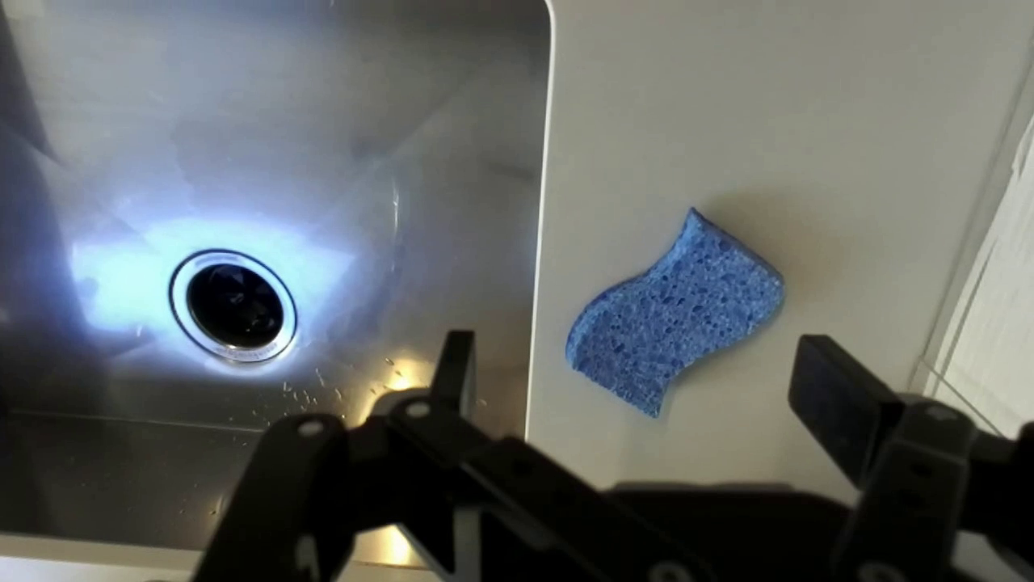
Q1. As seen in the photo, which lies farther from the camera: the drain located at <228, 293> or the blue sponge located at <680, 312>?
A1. drain

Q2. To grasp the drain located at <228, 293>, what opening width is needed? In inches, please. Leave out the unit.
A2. 4.6

